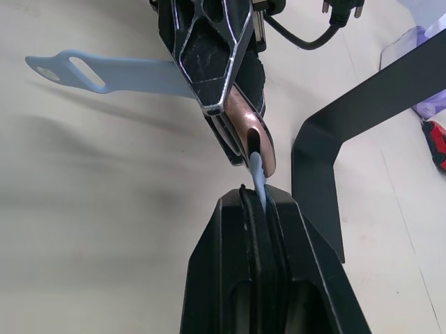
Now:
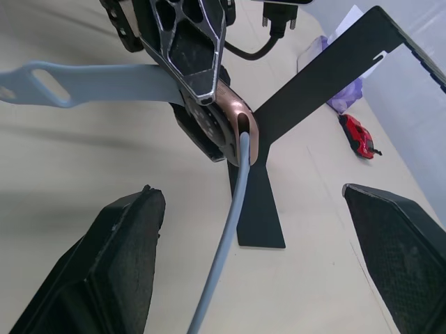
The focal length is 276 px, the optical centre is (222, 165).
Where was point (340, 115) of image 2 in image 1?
[424, 122]
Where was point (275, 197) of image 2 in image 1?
[339, 202]
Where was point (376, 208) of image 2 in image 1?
on the gripper
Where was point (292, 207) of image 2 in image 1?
[357, 217]
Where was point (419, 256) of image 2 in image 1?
on the gripper
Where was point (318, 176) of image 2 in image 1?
[391, 187]
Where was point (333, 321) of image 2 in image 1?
out of view
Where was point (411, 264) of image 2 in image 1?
on the gripper
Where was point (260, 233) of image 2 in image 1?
hidden
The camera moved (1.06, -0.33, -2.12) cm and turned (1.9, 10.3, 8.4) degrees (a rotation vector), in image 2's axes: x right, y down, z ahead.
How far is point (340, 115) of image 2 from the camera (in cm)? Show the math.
Match in image 1: (424, 122)
Lens distortion: small
Corrected for the turn = (424, 122) rotated by (-1.9, -10.3, -8.4) degrees = (349, 113)
Disparity in x = 349 − 340 = 9 px, too small to triangulate
Depth by eye ≈ 53.8 cm
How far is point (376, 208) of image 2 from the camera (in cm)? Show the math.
Match in image 1: it moves with the camera, so can't triangulate
Depth by eye ≈ 7.9 cm
